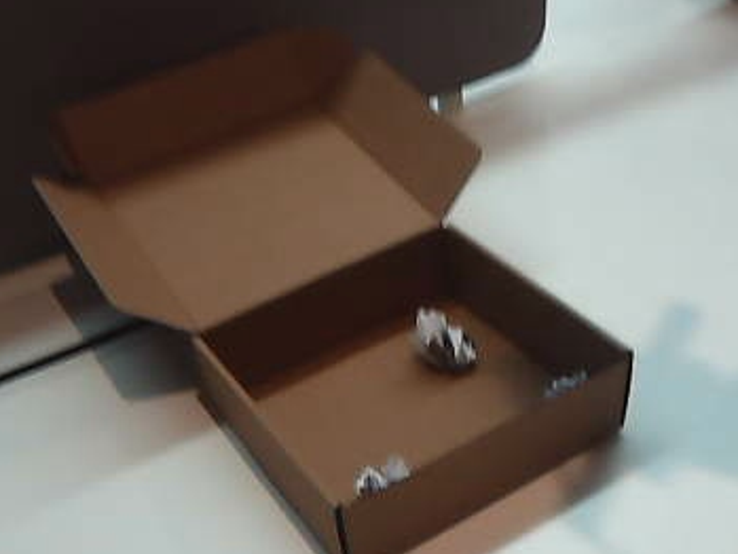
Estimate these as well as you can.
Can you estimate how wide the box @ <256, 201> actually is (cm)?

24.0 cm

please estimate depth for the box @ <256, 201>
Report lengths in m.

0.704 m

